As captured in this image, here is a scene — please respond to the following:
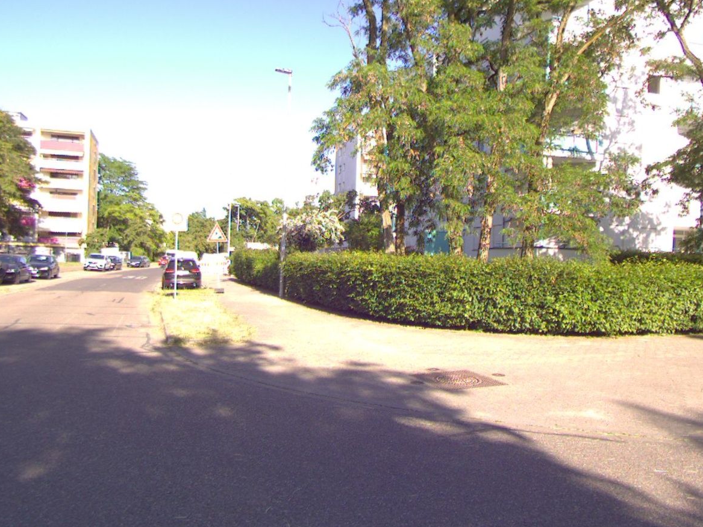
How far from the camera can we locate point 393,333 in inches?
480

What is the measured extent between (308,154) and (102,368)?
11260mm

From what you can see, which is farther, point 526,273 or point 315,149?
point 315,149

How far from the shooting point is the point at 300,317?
1479 cm

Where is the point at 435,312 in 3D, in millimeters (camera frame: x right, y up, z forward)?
(1864, -1046, 13252)

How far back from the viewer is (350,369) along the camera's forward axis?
28.4 feet

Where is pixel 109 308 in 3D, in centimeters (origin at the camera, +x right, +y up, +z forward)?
(-704, -125, 1704)

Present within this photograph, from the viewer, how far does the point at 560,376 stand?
8516mm

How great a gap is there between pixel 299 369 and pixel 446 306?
17.0 ft

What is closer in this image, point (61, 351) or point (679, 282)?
point (61, 351)

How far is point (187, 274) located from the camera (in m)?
28.1

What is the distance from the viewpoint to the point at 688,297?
13.3 m

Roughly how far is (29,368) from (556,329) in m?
10.1

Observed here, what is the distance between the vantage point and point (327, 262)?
17114 mm

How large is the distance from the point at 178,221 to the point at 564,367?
47.6ft

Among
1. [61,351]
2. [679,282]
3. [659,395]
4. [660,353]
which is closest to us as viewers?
[659,395]

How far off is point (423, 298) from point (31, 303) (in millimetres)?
11542

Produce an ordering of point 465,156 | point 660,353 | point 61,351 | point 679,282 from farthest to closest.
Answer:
1. point 465,156
2. point 679,282
3. point 660,353
4. point 61,351

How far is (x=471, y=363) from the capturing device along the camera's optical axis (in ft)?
29.8

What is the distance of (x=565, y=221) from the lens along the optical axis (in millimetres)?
18850

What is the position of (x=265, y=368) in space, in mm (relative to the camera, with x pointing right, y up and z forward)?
(-1271, -1495, 8675)

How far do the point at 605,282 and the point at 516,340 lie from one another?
2.53m

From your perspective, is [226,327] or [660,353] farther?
[226,327]
